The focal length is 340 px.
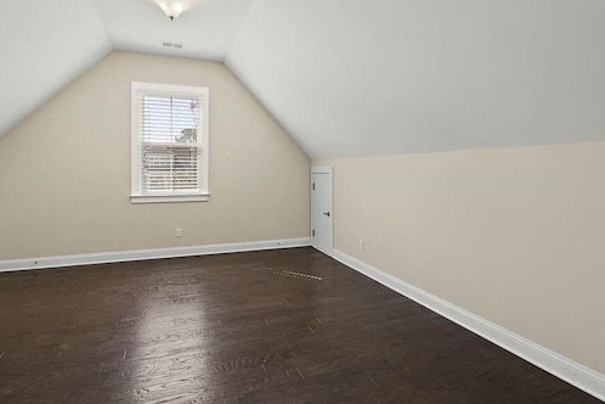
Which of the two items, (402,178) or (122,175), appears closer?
(402,178)

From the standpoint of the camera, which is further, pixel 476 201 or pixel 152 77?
pixel 152 77

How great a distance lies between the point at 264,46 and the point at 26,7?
1975mm

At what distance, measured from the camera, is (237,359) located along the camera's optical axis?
2.19 meters

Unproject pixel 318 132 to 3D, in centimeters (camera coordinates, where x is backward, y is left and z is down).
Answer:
(-425, -20, -89)

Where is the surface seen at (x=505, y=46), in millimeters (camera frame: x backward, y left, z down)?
(-1699, -1032, -791)

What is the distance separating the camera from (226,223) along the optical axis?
16.2ft

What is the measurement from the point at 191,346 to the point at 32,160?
10.9 ft

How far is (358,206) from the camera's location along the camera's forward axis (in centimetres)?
409

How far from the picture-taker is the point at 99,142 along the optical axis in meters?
4.25

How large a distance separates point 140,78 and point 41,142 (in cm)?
140

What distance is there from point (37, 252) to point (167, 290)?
6.51ft

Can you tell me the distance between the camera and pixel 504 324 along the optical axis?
2362mm

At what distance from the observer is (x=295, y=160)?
207 inches

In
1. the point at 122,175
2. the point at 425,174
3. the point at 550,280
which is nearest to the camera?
the point at 550,280

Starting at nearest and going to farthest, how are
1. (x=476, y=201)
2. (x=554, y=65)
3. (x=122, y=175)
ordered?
(x=554, y=65) → (x=476, y=201) → (x=122, y=175)

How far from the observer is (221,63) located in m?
4.70

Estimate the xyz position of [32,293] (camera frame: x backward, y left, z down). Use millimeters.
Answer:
(-3286, 2611, 876)

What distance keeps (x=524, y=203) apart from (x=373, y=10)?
1.56 metres

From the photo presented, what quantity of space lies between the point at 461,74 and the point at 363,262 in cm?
247

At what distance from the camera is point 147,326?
263cm

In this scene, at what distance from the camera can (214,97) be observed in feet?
15.4

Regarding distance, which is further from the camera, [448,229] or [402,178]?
[402,178]
